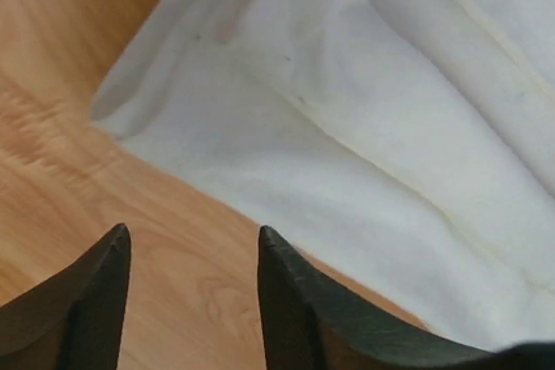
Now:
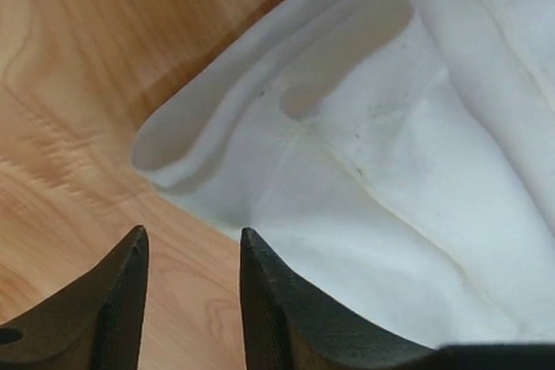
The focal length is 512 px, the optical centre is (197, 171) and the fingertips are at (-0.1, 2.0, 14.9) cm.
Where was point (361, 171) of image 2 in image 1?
[302, 99]
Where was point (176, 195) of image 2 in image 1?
[131, 139]
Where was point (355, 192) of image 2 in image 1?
[305, 127]
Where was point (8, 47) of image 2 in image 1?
out of view
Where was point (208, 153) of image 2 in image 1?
[153, 95]
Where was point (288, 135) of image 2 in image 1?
[225, 71]
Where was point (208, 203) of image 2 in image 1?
[160, 140]
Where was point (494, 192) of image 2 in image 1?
[447, 117]
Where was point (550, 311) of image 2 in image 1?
[549, 255]
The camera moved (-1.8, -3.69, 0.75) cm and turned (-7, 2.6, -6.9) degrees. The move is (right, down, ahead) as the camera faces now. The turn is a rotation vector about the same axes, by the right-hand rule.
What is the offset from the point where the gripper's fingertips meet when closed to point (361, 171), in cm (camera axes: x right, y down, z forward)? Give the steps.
In image 1: (302, 99)
Lens distortion: small
Corrected for the turn = (302, 99) rotated by (7, -2.6, 6.9) degrees = (292, 47)
Parallax in y = 47 - 171 = -124 px
Pixels from centre = 47 - 171 = -124 px
Depth = (focal length × move down - pixels from centre × move ahead) / parallax = (512 × (-3.69) - (-124) × 0.75) / (-124) = (-1889.28 - (-93)) / (-124) = -1796.28 / (-124) = 14.5 cm
Right of the camera = (x - centre x) × depth / focal length = (361 - 197) × 14.5 / 512 = 4.6 cm
Down from the camera = (y - centre y) × depth / focal length = (171 - 171) × 14.5 / 512 = 0.0 cm
Offset = (right, down, depth) - fingertips = (4.6, 0.0, 14.5) - (-0.1, 2.0, 14.9) = (4.7, -2.0, -0.4) cm
Between the fingers? maybe
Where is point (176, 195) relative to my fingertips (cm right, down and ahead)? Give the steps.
In image 1: (131, 139)
Lens distortion: small
Corrected for the turn = (131, 139) rotated by (7, -2.6, 6.9) degrees = (114, 66)
Parallax in y = 66 - 195 = -129 px
Pixels from centre = 66 - 171 = -105 px
Depth = (focal length × move down - pixels from centre × move ahead) / parallax = (512 × (-3.69) - (-105) × 0.75) / (-129) = (-1889.28 - (-78.75)) / (-129) = -1810.53 / (-129) = 14.0 cm
Right of the camera = (x - centre x) × depth / focal length = (176 - 197) × 14.0 / 512 = -0.6 cm
Down from the camera = (y - centre y) × depth / focal length = (195 - 171) × 14.0 / 512 = 0.7 cm
Offset = (right, down, depth) - fingertips = (-0.6, 0.7, 14.0) - (-0.1, 2.0, 14.9) = (-0.5, -1.3, -0.9) cm
Between the fingers? maybe
